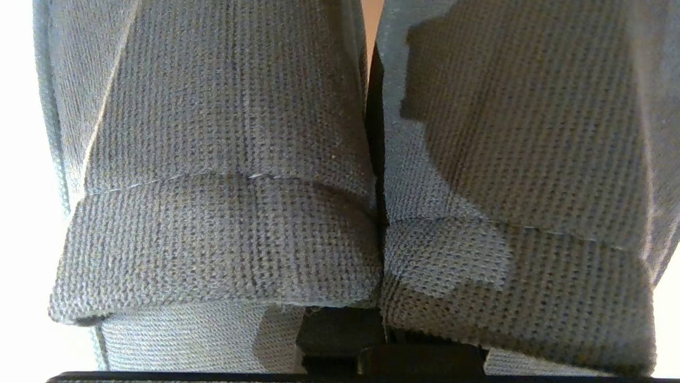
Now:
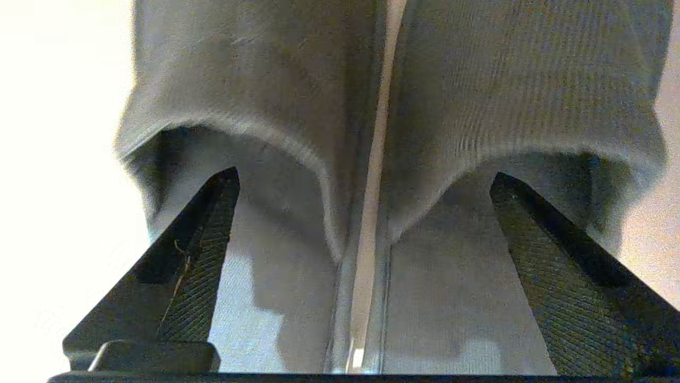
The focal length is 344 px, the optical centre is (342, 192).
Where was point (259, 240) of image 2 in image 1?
out of view
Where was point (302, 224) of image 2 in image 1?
out of view
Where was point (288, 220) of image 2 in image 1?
out of view
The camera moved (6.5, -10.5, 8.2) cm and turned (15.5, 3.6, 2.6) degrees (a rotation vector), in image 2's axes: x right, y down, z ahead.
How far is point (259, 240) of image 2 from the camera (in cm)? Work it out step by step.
Same point in image 1: out of view, so can't triangulate
Estimated depth ≈ 14.8 cm
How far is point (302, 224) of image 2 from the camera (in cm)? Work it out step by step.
Same point in image 1: out of view, so can't triangulate
Estimated depth ≈ 15.0 cm
